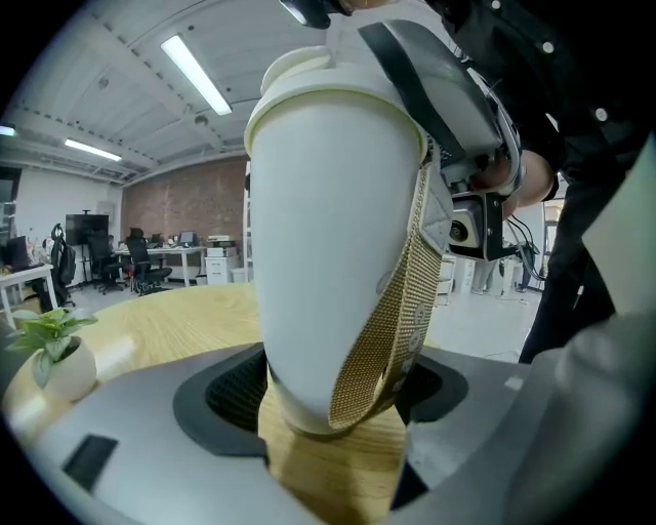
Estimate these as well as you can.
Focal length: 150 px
What's the 3D distance point 208,136 to point 215,246? Use m. Use a full sentence. In the real scene, point 208,136 and point 215,246 are separated by 2.08 meters, point to point.
Camera-to-point 237,161 range? Use m. Tell me briefly. The distance between the lens and point 237,161 is 2.50 meters.
How far away from the viewer does point 208,136 sit? Use m. Tell me briefly. From the lens, point 208,136 is about 1.94 meters away.
If I drew a straight line from point 194,184 to point 233,234, how long would it be? Use m. Tell me briefly. The distance separating point 194,184 and point 233,234 is roughly 1.50 meters.
Of point 429,328 and point 194,184, which lies nearer to the camera? Use a full sentence. Out of point 429,328 and point 194,184, closest to the camera is point 429,328.
Need depth of point 215,246 from the camera. Use m. Tell me briefly. The depth at point 215,246 is 2.36 meters.
